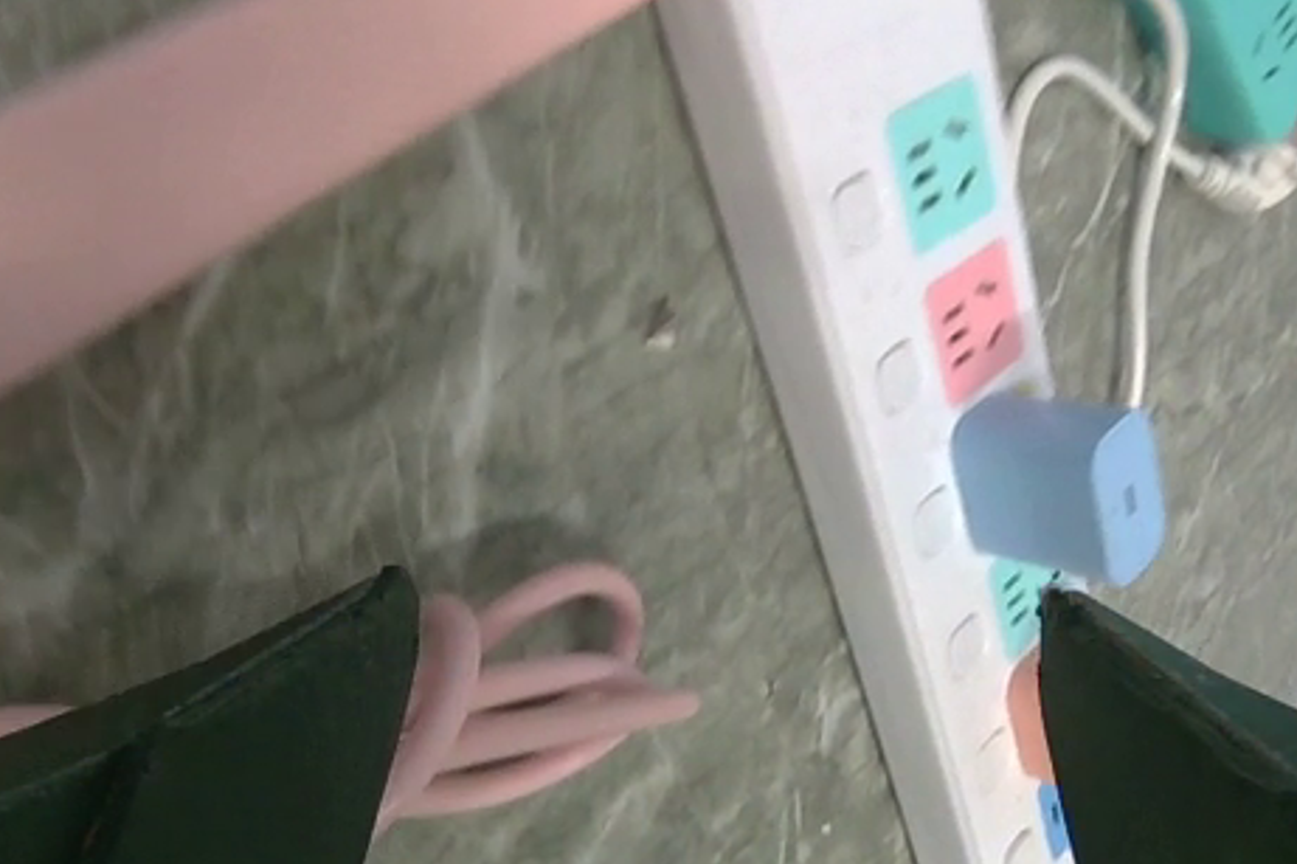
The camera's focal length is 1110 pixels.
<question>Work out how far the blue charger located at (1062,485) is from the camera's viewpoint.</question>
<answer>Roughly 26.4 cm</answer>
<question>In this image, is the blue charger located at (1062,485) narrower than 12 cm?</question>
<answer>Yep</answer>
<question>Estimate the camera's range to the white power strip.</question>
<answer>Roughly 23.4 cm</answer>
